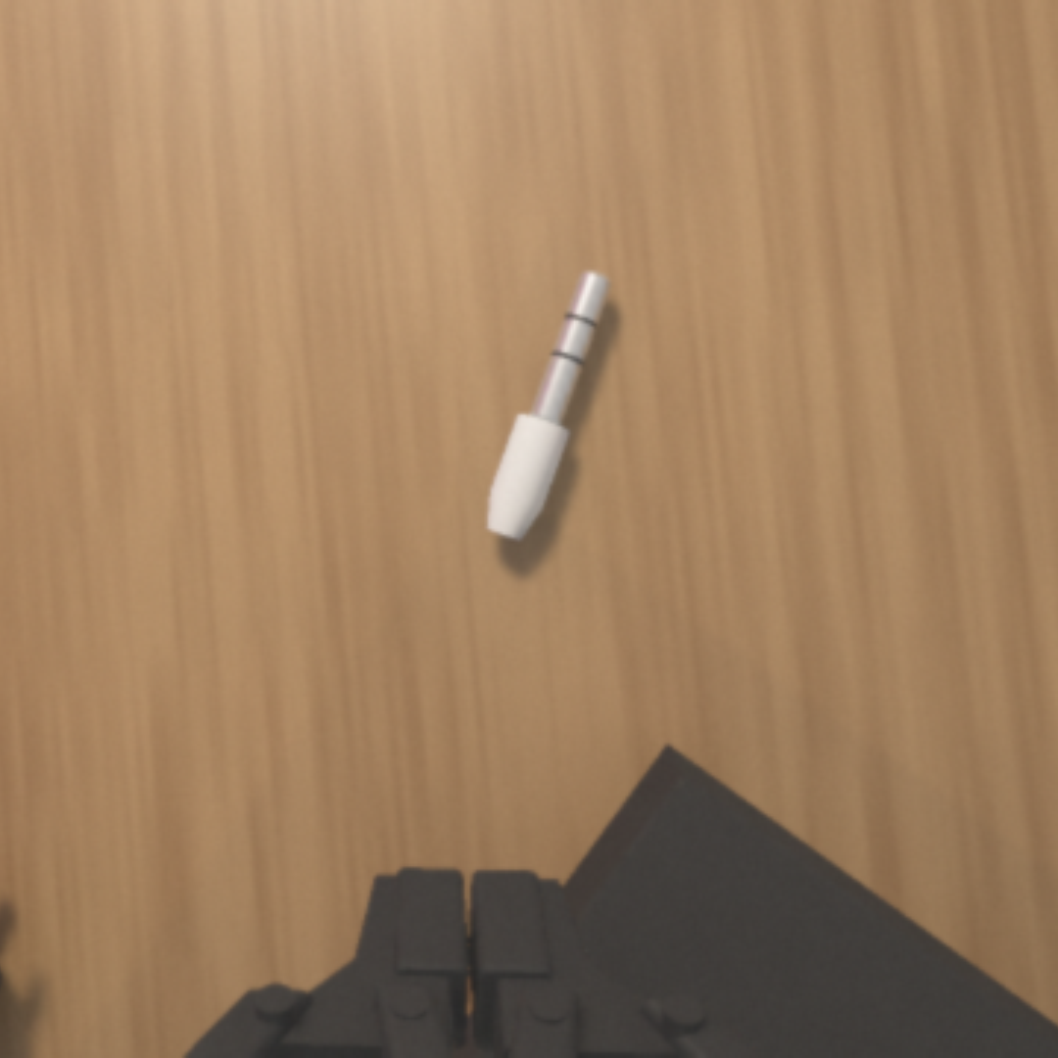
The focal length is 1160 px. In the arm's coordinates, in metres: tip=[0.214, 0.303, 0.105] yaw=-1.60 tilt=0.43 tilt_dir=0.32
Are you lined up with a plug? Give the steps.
Plug: at (545, 430)
Where the gripper would land: (499, 806)
Error right in the image ≈ 0.007 m
Error up in the image ≈ 0.072 m
Image right, in the arm's axes = (cos(yaw), sin(yaw)) = (cos(-1.60), sin(-1.60)) = (-0.029, -1.000)
Image up, in the arm's axes = (-sin(yaw), cos(yaw)) = (1.000, -0.029)
Move = error right × image right + error up × image up = 0.007 × (-0.029, -1.000) + 0.072 × (1.000, -0.029) = (0.072, -0.009) m
Goal = tip + move = (0.214, 0.303) + (0.072, -0.009) = (0.286, 0.294) m
Length of the move = √(0.072² + (-0.009)²) = 0.073 m
Lined up (within 0.02 m)? 0.073 ≥ 0.02, so no
